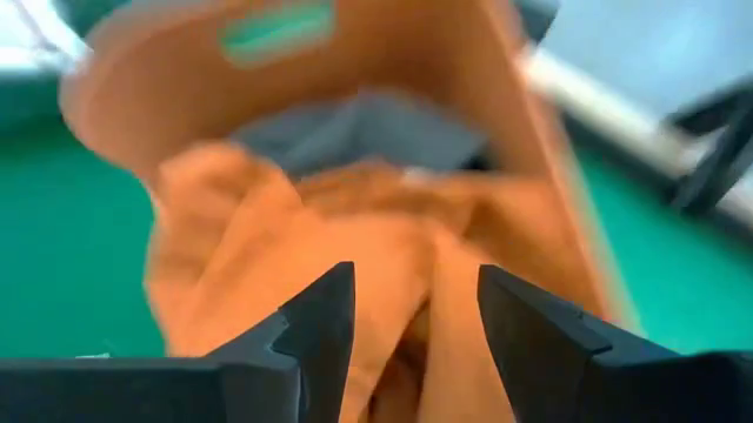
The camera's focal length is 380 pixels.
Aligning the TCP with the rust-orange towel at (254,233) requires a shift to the left.
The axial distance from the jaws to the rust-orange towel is 5.5 centimeters.
